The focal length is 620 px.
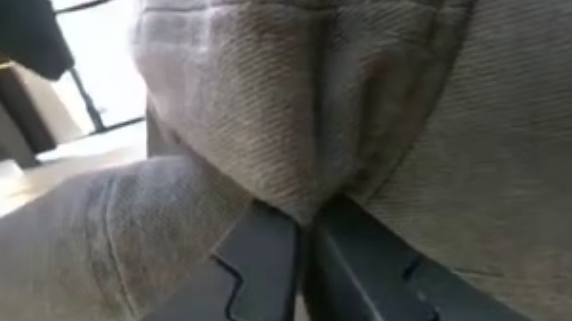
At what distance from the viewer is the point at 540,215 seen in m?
0.11

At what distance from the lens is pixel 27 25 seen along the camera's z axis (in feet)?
0.71

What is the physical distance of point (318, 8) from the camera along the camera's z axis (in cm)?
9.3

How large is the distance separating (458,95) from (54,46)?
0.16 meters

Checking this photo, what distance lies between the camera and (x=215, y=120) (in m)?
0.10

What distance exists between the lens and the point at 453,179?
0.11 m

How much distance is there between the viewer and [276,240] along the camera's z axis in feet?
0.26

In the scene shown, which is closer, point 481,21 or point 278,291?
point 278,291

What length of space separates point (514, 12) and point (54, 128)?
519.6cm

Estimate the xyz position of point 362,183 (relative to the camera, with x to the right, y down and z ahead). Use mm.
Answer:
(12, 4, 104)

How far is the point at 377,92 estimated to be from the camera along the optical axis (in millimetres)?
99

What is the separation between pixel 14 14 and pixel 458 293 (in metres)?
0.20

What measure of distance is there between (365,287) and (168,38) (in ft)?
0.19

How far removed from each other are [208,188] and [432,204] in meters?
0.04

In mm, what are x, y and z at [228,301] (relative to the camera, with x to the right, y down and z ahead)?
(-6, 14, 64)

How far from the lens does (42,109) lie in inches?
187.62

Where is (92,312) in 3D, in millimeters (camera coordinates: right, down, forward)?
(-38, 29, 120)

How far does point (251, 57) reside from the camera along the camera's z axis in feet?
0.30

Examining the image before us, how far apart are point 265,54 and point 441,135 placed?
0.04 m

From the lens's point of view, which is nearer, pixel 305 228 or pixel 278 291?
pixel 278 291

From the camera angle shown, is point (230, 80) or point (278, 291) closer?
point (278, 291)
